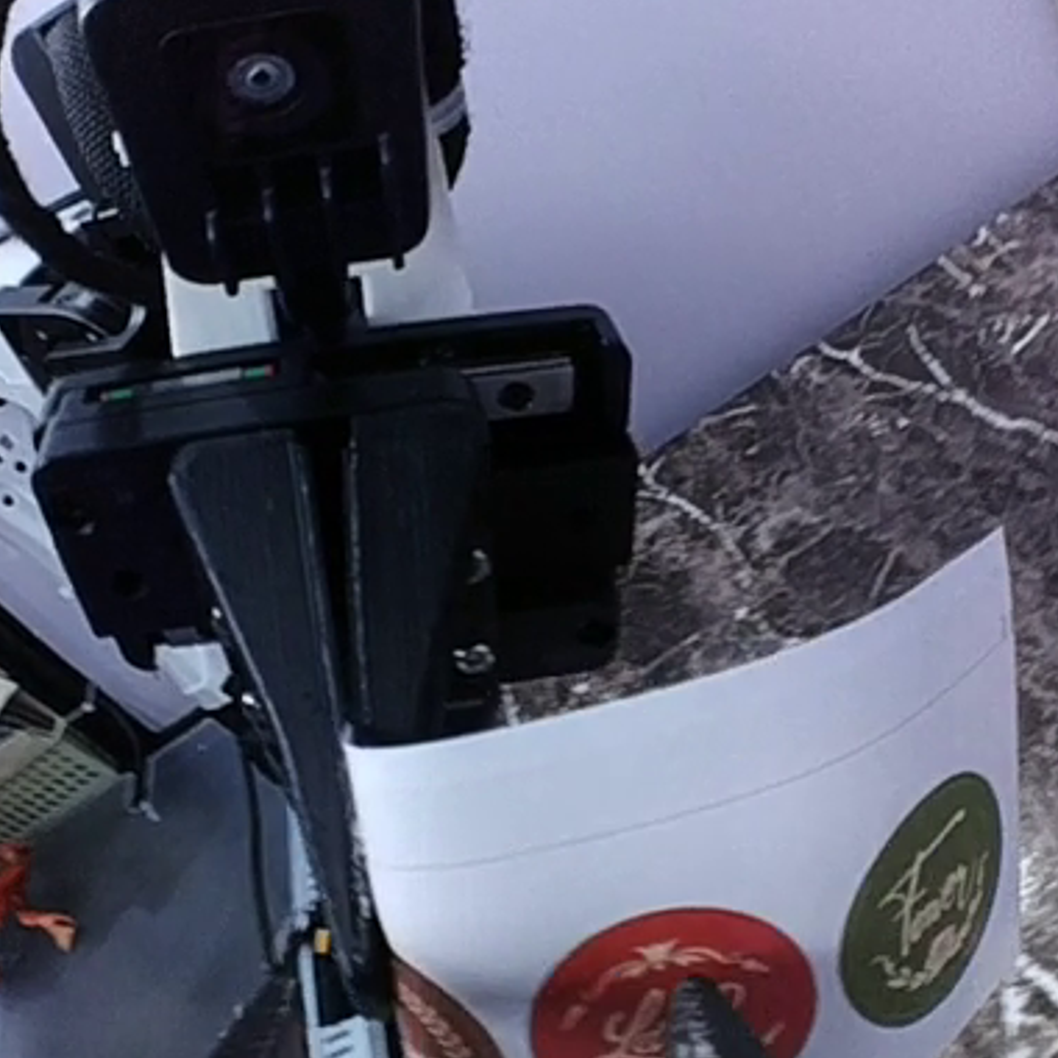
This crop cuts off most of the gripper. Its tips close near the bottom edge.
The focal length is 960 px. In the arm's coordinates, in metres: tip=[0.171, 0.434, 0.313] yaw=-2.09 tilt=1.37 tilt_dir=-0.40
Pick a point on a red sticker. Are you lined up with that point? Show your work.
Red sticker: at (605, 998)
Going straight down, the gripper lands at: (487, 1018)
Gap right in the image ≈ 0.013 m
Gap up in the image ≈ -0.001 m
Image right, in the arm's axes = (cos(yaw), sin(yaw)) = (cos(-2.09), sin(-2.09)) = (-0.496, -0.868)
Image up, in the arm's axes = (-sin(yaw), cos(yaw)) = (0.868, -0.496)
Move = gap right × image right + gap up × image up = 0.013 × (-0.496, -0.868) + (-0.001) × (0.868, -0.496) = (-0.007, -0.011) m
New position = tip + move = (0.171, 0.434) + (-0.007, -0.011) = (0.164, 0.423) m
Length of the move = √((-0.007)² + (-0.011)²) = 0.013 m
Lined up (within 0.02 m)? 0.013 < 0.02, so yes
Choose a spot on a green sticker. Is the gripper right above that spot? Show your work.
Green sticker: at (920, 909)
Going straight down, the gripper lands at: (487, 1018)
Gap right in the image ≈ 0.046 m
Gap up in the image ≈ 0.009 m
Image right, in the arm's axes = (cos(yaw), sin(yaw)) = (cos(-2.09), sin(-2.09)) = (-0.496, -0.868)
Image up, in the arm's axes = (-sin(yaw), cos(yaw)) = (0.868, -0.496)
Move = gap right × image right + gap up × image up = 0.046 × (-0.496, -0.868) + 0.009 × (0.868, -0.496) = (-0.015, -0.044) m
New position = tip + move = (0.171, 0.434) + (-0.015, -0.044) = (0.156, 0.390) m
Length of the move = √((-0.015)² + (-0.044)²) = 0.046 m
Lined up (within 0.02 m)? 0.046 ≥ 0.02, so no
